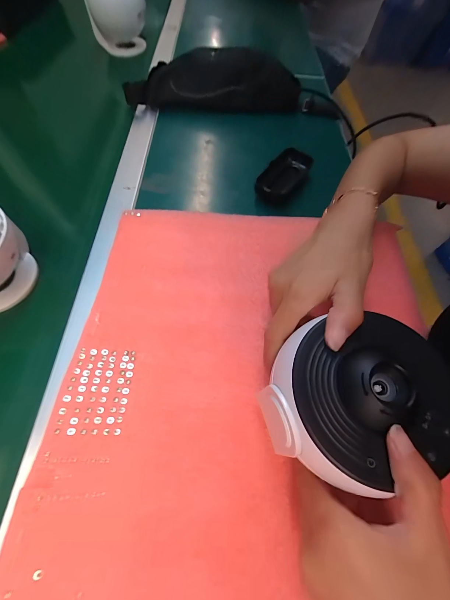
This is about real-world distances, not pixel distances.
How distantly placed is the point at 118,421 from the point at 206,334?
0.377ft

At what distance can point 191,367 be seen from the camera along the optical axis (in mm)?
264

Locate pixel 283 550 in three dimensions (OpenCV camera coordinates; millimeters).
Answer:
(45, 193, 203)

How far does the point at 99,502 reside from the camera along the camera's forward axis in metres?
0.212

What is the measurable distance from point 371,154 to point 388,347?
212mm

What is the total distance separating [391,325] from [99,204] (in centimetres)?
114.4

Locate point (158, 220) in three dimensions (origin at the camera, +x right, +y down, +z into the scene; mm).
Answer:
(-89, -106, 352)

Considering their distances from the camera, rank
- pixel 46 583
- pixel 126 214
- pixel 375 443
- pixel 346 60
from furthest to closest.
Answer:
1. pixel 346 60
2. pixel 126 214
3. pixel 46 583
4. pixel 375 443

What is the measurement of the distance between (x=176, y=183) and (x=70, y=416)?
1.112 ft

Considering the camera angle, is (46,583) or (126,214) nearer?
(46,583)

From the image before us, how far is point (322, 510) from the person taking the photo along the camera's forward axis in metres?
0.154

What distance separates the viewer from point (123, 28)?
0.603 m

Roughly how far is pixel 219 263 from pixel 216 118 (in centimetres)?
33.9

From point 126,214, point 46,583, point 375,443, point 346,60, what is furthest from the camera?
point 346,60

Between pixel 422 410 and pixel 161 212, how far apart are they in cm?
34.1

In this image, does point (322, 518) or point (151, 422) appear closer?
point (322, 518)

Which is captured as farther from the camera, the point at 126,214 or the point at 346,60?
the point at 346,60

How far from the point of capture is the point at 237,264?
0.327 metres

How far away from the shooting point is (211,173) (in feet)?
1.388

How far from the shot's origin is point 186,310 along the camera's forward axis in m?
0.292

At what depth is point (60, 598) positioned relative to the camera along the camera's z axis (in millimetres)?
187

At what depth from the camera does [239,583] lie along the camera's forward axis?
7.67 inches

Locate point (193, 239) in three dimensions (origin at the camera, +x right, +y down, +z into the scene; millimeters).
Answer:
(-41, -79, 343)
